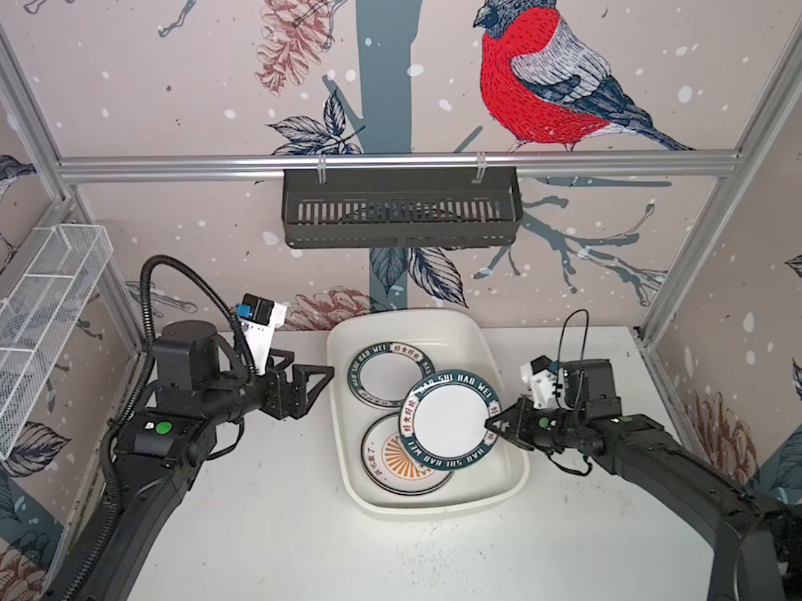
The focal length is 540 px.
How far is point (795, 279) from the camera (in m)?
0.818
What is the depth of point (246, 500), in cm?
98.5
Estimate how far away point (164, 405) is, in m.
0.580
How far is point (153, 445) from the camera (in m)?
0.529
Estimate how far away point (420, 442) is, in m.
0.932
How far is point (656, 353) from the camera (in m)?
1.261
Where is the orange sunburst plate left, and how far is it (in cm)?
(389, 464), 99.7 cm
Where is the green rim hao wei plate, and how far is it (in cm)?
(381, 372), 115.9 cm
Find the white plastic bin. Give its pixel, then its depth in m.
(415, 394), 0.959 m
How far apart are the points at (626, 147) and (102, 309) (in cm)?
108.1
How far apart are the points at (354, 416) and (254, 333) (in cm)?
47.1
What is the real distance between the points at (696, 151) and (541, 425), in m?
0.592
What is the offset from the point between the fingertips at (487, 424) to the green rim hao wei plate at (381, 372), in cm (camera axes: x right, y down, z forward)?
-17.1, -9.1, 25.8
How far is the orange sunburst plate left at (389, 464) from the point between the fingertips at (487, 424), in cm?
20.4
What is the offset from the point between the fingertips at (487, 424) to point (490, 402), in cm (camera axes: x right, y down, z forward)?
0.7, -3.7, 0.9
